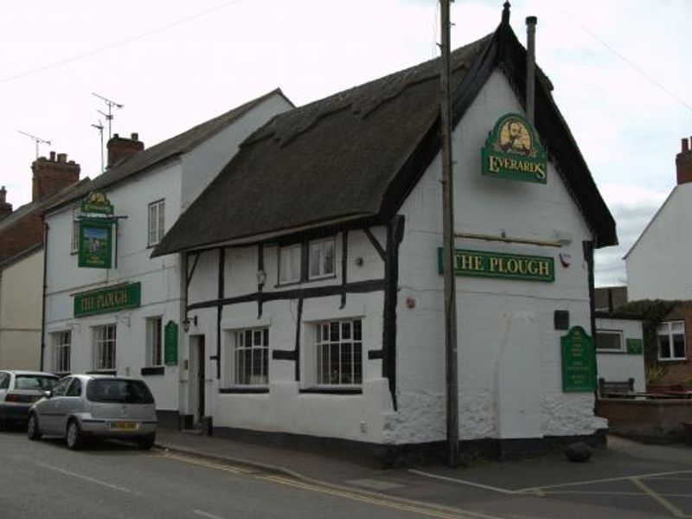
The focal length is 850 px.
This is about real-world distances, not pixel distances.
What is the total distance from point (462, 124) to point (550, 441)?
22.1 ft

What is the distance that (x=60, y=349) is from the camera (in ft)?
95.5

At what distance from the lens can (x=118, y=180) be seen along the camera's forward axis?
24.9m

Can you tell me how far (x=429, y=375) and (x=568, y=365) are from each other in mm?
3799

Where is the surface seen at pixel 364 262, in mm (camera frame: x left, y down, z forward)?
(-354, 58, 16281)

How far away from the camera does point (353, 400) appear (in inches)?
631

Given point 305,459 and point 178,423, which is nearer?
point 305,459

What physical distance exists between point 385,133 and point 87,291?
1331 centimetres

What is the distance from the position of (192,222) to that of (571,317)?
9.24m

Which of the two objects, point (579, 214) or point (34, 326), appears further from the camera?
point (34, 326)

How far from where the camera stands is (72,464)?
14641 millimetres

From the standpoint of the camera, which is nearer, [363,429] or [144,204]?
[363,429]

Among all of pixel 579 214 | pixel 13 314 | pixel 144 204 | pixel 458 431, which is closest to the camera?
pixel 458 431

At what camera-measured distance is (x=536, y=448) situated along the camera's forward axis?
17125mm

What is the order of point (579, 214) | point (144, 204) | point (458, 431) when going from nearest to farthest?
point (458, 431) → point (579, 214) → point (144, 204)

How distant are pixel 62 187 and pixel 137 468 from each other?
94.9 feet

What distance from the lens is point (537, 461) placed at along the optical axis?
54.5 feet

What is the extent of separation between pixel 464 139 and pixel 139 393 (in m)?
8.41

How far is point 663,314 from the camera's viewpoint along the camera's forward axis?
3769cm

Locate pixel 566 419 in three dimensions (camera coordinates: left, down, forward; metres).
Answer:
(-4.61, 3.36, 17.88)

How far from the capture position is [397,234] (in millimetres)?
15797

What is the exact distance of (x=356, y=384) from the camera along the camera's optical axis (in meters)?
16.4

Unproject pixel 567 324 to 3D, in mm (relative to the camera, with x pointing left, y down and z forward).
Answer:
(-4751, 1399, 18297)
